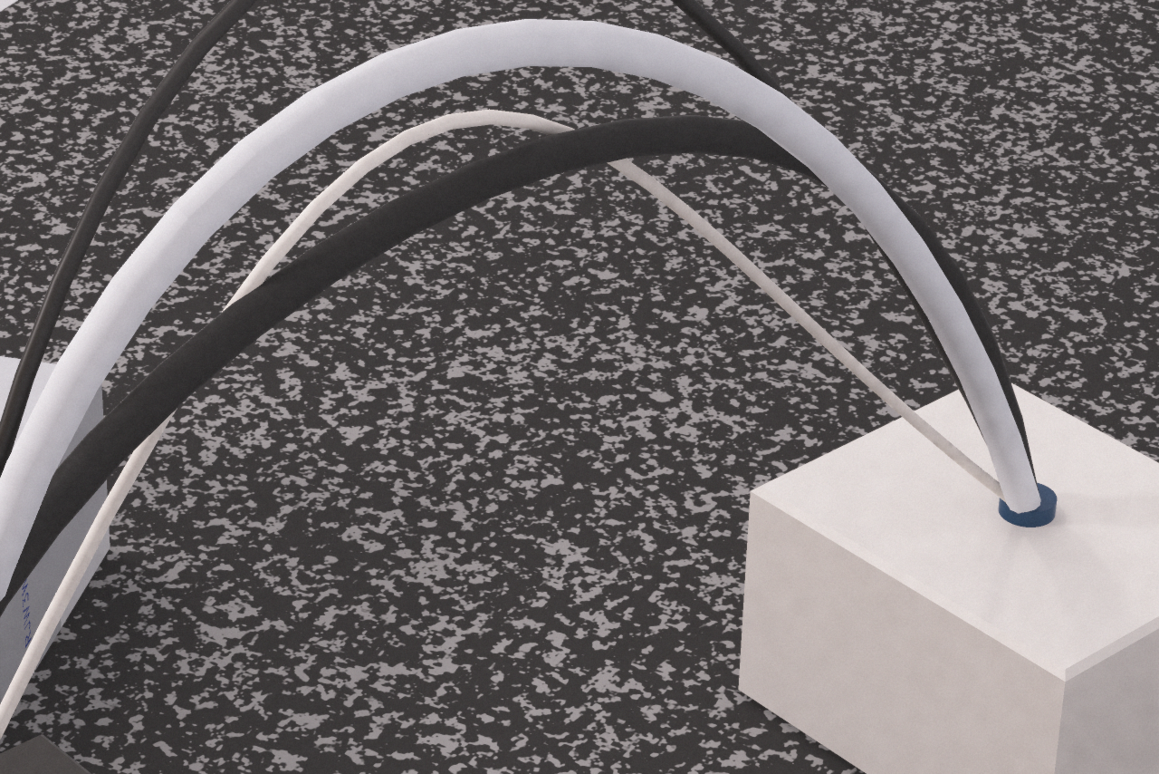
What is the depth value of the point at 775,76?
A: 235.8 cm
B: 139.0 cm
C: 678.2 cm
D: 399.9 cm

B

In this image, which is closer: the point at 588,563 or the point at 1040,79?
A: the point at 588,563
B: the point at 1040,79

A

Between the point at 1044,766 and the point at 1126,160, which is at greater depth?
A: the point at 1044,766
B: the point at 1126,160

B

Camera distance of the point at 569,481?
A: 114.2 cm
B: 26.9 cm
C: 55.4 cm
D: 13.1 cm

A

